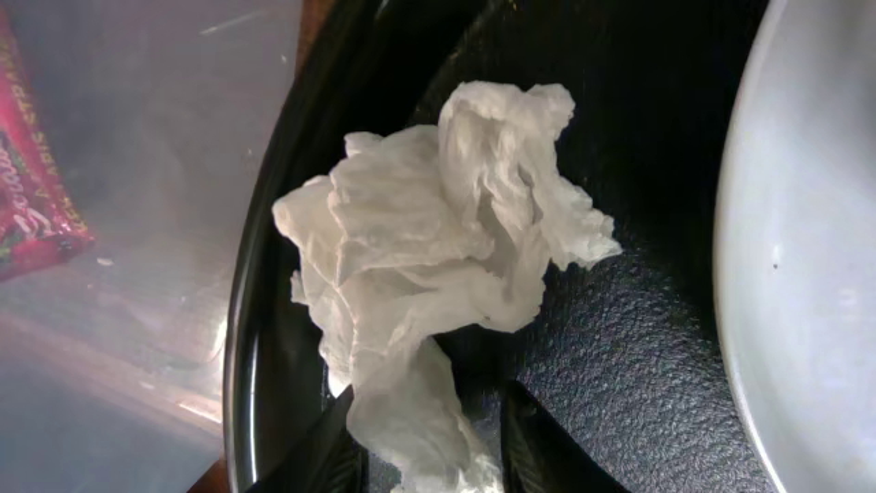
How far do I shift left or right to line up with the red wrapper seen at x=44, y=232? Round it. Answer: 13 centimetres left
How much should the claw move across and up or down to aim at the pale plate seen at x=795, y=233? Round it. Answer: 6 centimetres right and 4 centimetres up
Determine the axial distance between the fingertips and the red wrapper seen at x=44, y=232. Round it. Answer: 6 centimetres
